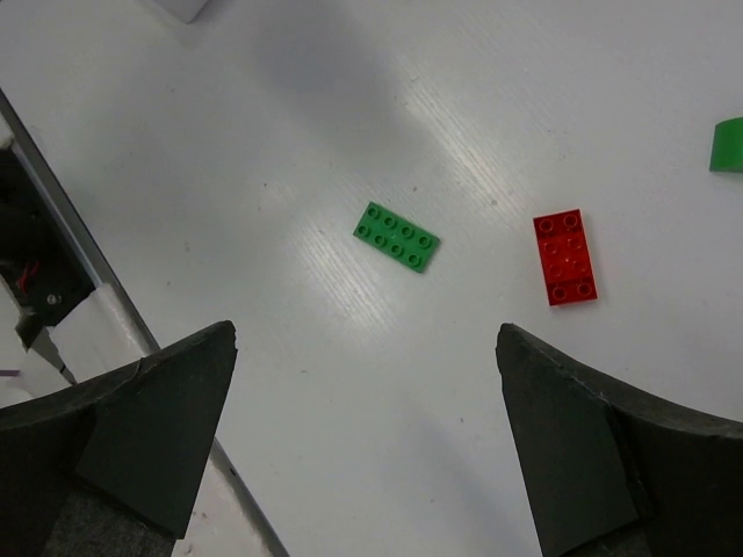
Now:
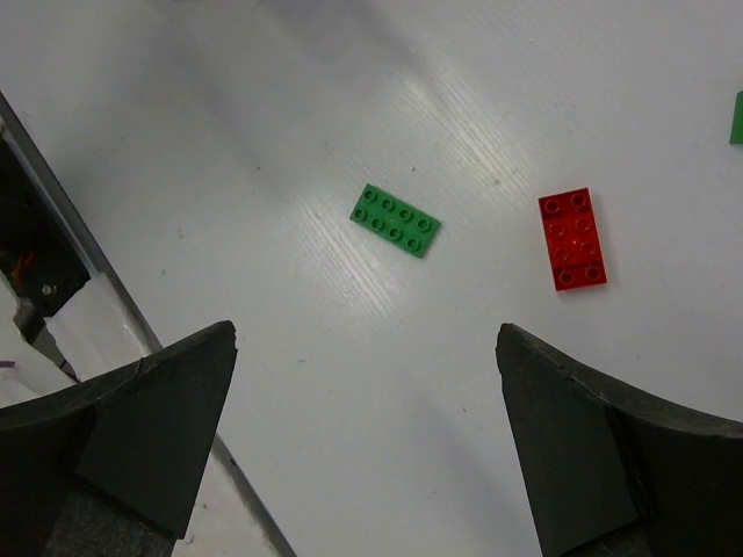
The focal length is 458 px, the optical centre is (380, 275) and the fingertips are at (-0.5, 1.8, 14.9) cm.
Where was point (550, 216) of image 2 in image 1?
[544, 235]
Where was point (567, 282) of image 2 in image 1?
[559, 298]
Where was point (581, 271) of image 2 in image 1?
[573, 287]
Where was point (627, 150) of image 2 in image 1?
[615, 174]
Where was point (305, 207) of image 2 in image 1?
[310, 222]
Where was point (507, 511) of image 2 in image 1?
[503, 520]
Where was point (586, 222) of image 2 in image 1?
[578, 241]
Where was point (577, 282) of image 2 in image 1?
[569, 298]
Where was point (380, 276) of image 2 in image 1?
[381, 290]
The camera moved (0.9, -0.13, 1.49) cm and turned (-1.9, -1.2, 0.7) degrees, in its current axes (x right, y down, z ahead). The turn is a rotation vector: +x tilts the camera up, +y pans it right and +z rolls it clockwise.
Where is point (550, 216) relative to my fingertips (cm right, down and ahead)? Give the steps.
In image 1: (544, 235)
Lens distortion: small
Corrected for the turn = (544, 235) rotated by (1.9, 1.2, -0.7) degrees = (555, 217)
Parallax in x = 555 - 550 = 5 px, too small to triangulate
Estimated depth ~ 30.1 cm
Right of the camera = (x - centre x) * depth / focal length = (550 - 380) * 30.1 / 458 = 11.2 cm
Down from the camera = (y - centre y) * depth / focal length = (216 - 275) * 30.1 / 458 = -3.9 cm
From the fingertips = (right, down, depth) - fingertips = (11.2, -3.9, 30.1) - (-0.5, 1.8, 14.9) = (11.7, -5.7, 15.2) cm
Would the fingertips close on that exact spot? no
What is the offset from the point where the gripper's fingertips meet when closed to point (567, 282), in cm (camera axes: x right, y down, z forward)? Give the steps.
In image 1: (559, 298)
Lens distortion: small
Corrected for the turn = (559, 298) rotated by (1.9, 1.2, -0.7) degrees = (570, 281)
Parallax in x = 570 - 567 = 3 px, too small to triangulate
Estimated depth ~ 29.7 cm
Right of the camera = (x - centre x) * depth / focal length = (567 - 380) * 29.7 / 458 = 12.1 cm
Down from the camera = (y - centre y) * depth / focal length = (282 - 275) * 29.7 / 458 = 0.5 cm
From the fingertips = (right, down, depth) - fingertips = (12.1, 0.5, 29.7) - (-0.5, 1.8, 14.9) = (12.6, -1.3, 14.8) cm
Would the fingertips close on that exact spot? no
